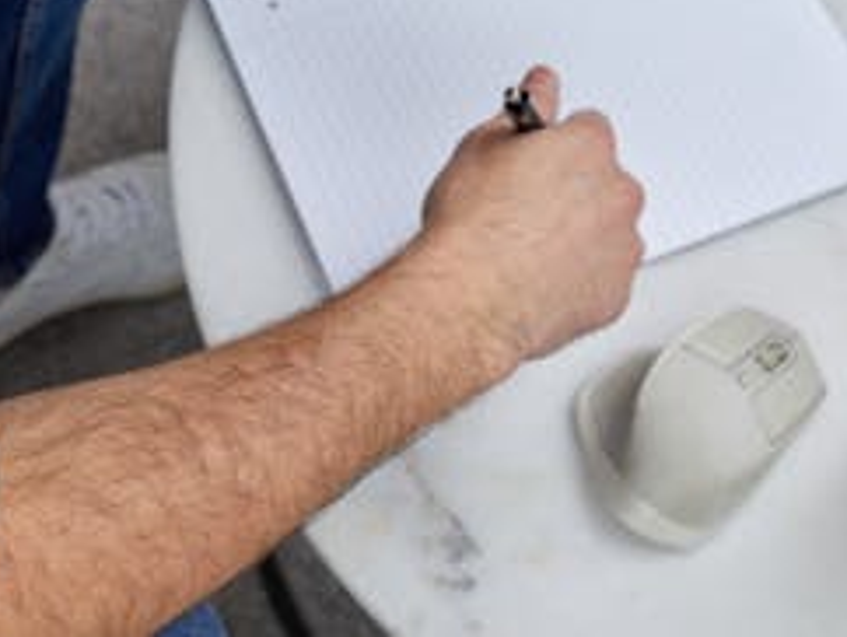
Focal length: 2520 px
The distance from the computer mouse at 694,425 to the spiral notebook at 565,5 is 9.4 inches.
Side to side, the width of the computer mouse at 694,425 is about 2.8 inches.
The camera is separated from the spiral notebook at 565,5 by 46.0 inches.
